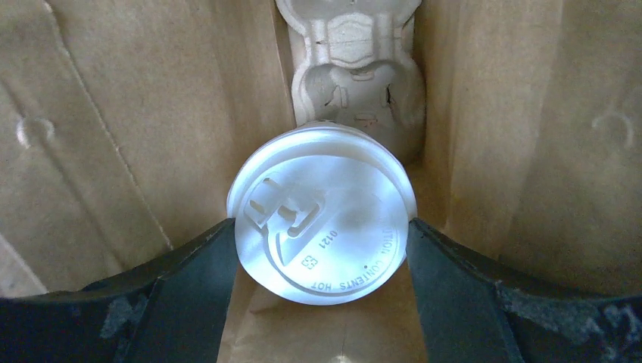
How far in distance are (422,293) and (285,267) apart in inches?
2.59

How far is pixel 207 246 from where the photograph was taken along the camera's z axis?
4.24 inches

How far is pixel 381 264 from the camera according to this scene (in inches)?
5.65

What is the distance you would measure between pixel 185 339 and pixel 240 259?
1.91 inches

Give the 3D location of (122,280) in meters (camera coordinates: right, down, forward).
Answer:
(-0.050, 0.023, 0.080)

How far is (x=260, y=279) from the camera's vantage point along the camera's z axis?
14.5 cm

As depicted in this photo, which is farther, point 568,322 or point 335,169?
point 335,169

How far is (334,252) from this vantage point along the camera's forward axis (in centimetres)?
14.4

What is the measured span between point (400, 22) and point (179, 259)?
17.1 cm

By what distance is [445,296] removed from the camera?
0.268ft

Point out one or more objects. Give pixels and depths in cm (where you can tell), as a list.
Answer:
- takeout coffee (321,215): 14.0 cm
- moulded-pulp carrier (356,68)
- paper bag (114,151)

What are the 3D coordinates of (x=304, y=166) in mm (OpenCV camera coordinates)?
(-8, -7, 129)

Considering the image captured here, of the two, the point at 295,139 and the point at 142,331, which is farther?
the point at 295,139

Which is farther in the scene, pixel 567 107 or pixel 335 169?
pixel 335 169

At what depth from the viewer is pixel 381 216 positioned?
13.7cm

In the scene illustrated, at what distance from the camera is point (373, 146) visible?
0.130 m

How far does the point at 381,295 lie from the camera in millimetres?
162

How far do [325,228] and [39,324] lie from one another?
106 mm
